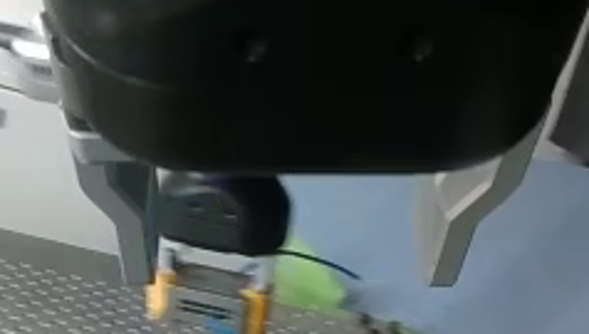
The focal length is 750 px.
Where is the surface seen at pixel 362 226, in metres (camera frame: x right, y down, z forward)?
(0.081, 0.071, 0.903)

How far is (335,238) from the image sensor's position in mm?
866

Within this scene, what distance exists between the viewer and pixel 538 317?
79.8 centimetres

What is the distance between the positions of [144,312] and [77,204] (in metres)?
0.574

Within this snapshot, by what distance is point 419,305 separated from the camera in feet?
2.533

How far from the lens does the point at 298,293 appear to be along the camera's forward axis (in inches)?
28.32

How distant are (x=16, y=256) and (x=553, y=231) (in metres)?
0.674

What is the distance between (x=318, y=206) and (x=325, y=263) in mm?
140

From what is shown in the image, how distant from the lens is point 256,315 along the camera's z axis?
1.304 feet

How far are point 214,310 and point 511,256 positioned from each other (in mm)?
586

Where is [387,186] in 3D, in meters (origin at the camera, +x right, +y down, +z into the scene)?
(0.122, 0.027, 1.010)

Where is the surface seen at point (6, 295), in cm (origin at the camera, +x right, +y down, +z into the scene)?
(-20.5, 9.1, 51.8)

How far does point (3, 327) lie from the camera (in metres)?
0.474

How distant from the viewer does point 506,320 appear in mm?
780

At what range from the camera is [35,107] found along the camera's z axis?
3.465 feet

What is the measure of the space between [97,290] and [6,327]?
103 millimetres

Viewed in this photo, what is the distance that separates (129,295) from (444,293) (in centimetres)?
36.8

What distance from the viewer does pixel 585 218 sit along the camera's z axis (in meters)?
1.031
